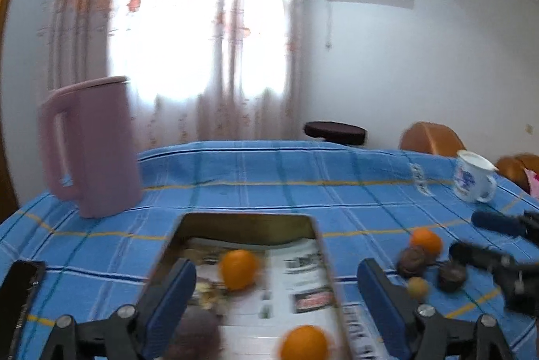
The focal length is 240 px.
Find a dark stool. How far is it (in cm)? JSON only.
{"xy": [336, 133], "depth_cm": 202.5}
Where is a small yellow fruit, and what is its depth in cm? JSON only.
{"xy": [417, 287], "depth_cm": 19.6}
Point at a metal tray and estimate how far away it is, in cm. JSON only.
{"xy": [243, 220], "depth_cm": 26.4}
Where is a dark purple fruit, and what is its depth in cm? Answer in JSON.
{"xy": [196, 338], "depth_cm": 12.5}
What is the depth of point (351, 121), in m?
2.43
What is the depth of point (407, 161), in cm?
48.3
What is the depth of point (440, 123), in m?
2.01
